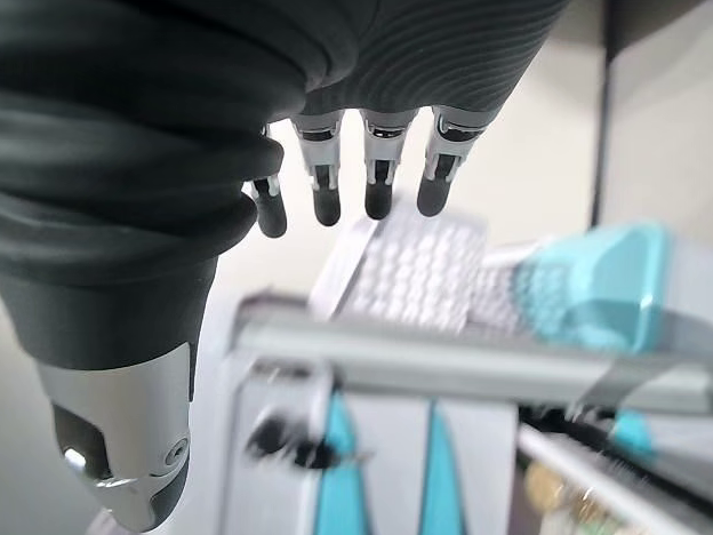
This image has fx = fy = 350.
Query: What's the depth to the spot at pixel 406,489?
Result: 26 cm
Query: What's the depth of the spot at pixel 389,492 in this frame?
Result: 26 cm
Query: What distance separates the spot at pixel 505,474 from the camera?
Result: 27 cm
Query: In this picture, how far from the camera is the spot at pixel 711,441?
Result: 30 cm
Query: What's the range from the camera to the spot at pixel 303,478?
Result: 27 cm
